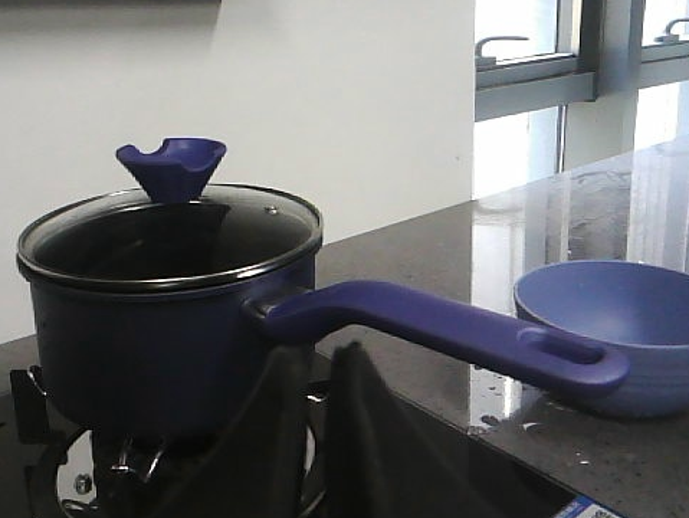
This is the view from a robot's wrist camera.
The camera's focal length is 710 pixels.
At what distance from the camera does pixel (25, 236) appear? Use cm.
37.7 centimetres
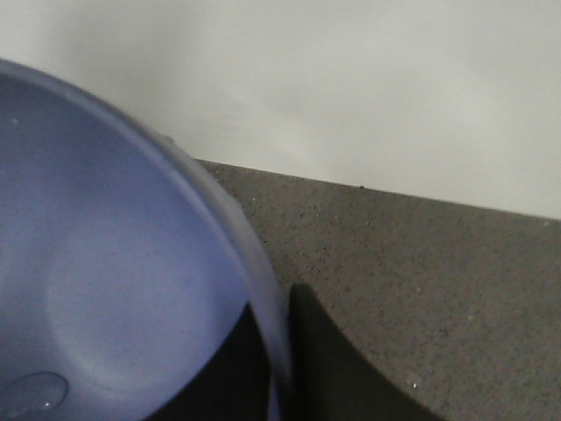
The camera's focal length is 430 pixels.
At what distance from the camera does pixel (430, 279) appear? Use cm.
41.3 centimetres
